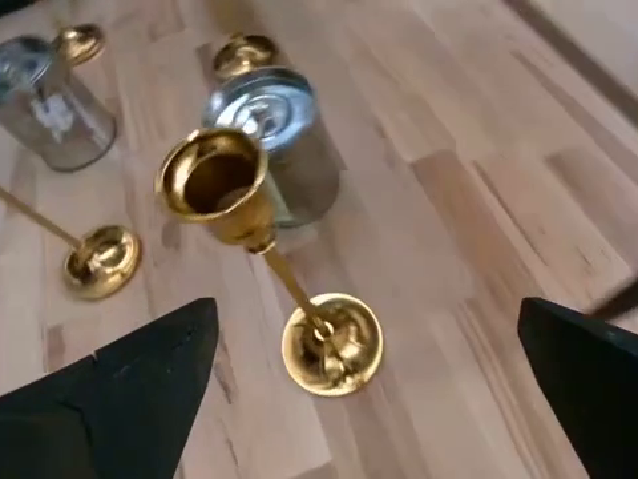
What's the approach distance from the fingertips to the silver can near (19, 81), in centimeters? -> About 26.0 cm, forward only.
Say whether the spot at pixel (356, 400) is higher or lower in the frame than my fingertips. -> The spot at pixel (356, 400) is lower in the frame.
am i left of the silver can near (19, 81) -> No.
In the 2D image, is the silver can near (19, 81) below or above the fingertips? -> In the 2D image, the silver can near (19, 81) is above the fingertips.
